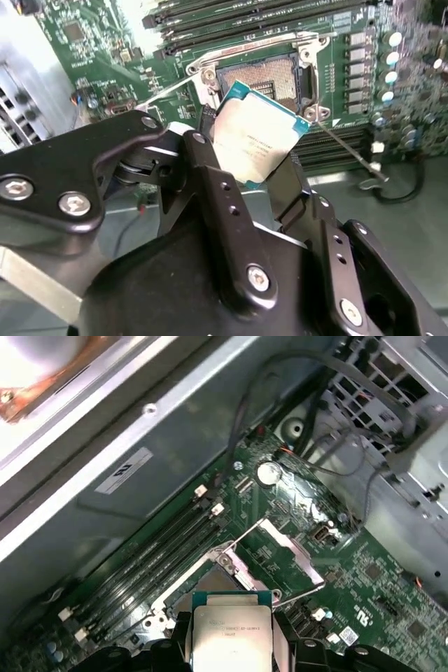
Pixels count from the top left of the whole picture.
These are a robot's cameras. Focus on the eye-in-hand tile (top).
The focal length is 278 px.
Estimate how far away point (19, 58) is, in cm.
22.1
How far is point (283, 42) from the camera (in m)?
0.19
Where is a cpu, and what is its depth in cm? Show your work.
Location: (260, 133)
Opposite edges: (216, 116), (284, 157)
Apparent span = √((284 - 216)² + (157 - 116)²) = 79 px
Physical span ≈ 4.4 cm
Depth = focal length · physical span / apparent span = 278 · 4.4 / 79 = 15.5 cm
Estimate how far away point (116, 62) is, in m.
0.20
